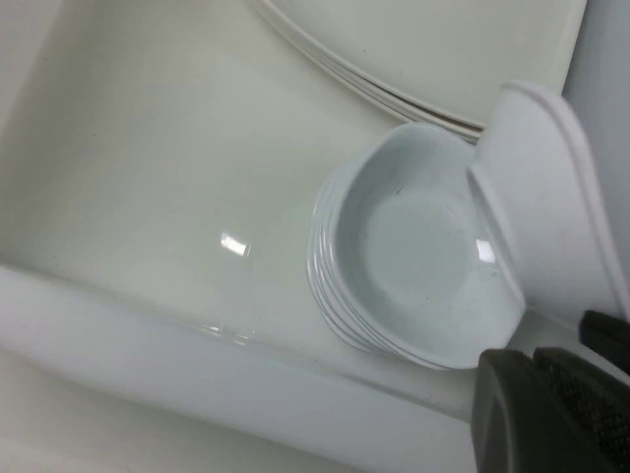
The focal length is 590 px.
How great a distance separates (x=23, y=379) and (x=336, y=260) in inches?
7.15

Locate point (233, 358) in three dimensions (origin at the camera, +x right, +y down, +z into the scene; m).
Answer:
(-0.030, 0.046, 0.220)

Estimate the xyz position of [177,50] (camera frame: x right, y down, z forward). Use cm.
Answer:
(-8.9, -12.0, 38.3)

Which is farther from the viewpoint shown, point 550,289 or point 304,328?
point 304,328

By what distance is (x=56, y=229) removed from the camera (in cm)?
33.4

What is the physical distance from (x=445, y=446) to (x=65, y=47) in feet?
1.007

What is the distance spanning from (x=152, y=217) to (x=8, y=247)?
3.14 inches

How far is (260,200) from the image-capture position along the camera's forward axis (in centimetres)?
37.9

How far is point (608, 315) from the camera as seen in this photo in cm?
22.7

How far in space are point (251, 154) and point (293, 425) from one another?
20.7 centimetres

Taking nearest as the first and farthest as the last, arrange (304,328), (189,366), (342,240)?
(189,366) → (342,240) → (304,328)

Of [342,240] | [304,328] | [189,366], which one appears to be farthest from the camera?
[304,328]

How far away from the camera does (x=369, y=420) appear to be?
0.759 feet

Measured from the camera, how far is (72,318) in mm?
207

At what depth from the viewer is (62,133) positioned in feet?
1.136

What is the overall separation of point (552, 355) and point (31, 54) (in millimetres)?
343

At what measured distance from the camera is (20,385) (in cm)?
31.6

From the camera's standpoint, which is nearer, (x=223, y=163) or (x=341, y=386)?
(x=341, y=386)

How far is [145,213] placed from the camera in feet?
1.158

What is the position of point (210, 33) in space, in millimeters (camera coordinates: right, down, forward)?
(-69, -135, 393)

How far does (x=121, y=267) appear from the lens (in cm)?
34.2

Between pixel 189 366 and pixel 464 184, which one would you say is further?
pixel 464 184

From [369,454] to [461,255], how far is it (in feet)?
0.518
